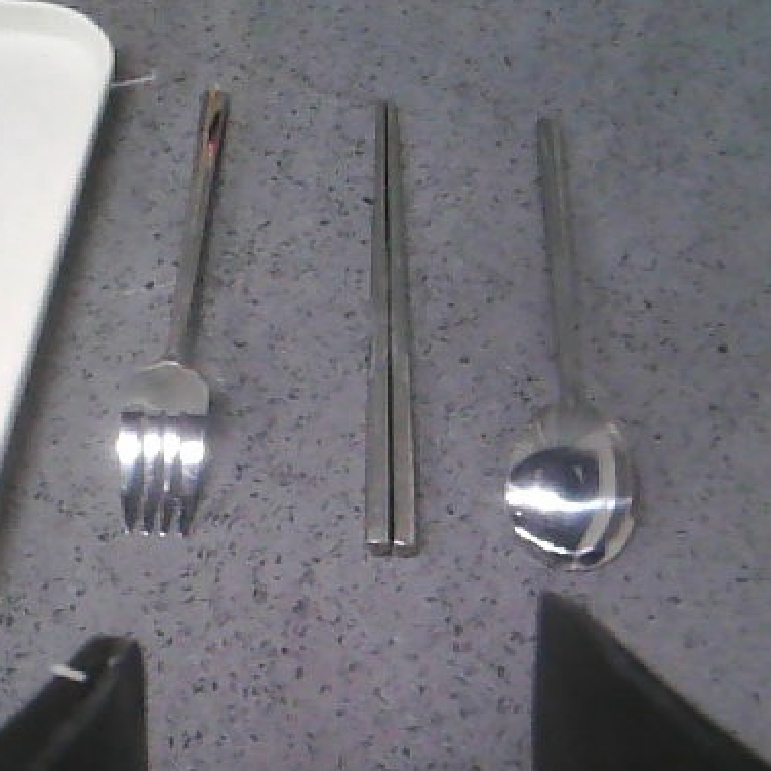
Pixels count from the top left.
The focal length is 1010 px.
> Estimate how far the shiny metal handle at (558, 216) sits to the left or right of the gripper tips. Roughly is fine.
The horizontal offset in the image from the tool tip to the shiny metal handle at (558, 216) is 8 centimeters to the right.
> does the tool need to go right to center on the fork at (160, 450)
no
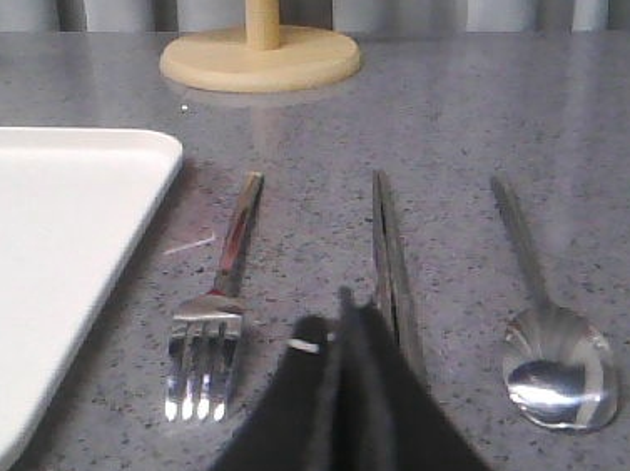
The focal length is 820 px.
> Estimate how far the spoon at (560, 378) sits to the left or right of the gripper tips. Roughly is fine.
The horizontal offset in the image from the tool tip to the spoon at (560, 378) is 7 centimeters to the right.
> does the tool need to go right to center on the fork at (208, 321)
no
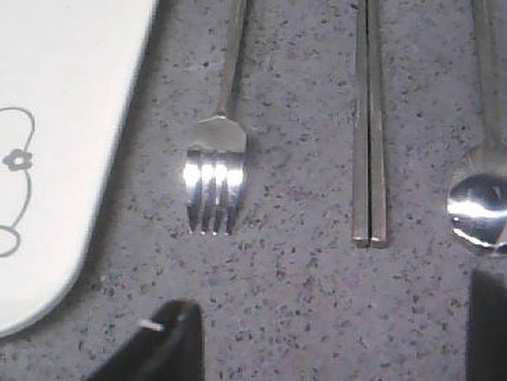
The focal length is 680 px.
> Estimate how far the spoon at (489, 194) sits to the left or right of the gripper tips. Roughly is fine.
The horizontal offset in the image from the tool tip to the spoon at (489, 194) is 7 centimeters to the right.
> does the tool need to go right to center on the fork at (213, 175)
no
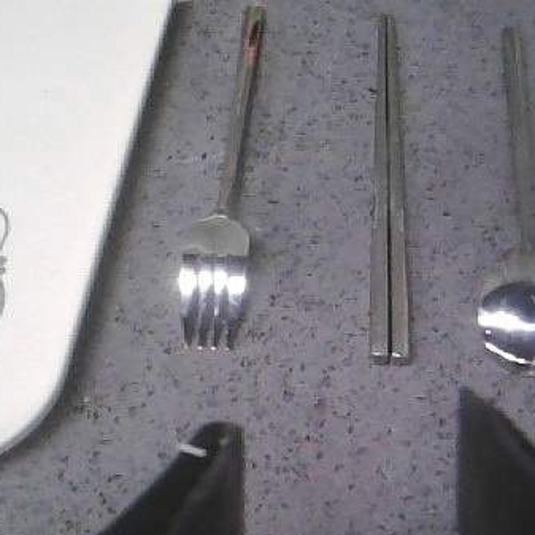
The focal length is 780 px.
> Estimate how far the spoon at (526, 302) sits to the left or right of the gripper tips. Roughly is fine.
The horizontal offset in the image from the tool tip to the spoon at (526, 302) is 7 centimeters to the right.
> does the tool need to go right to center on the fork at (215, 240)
no
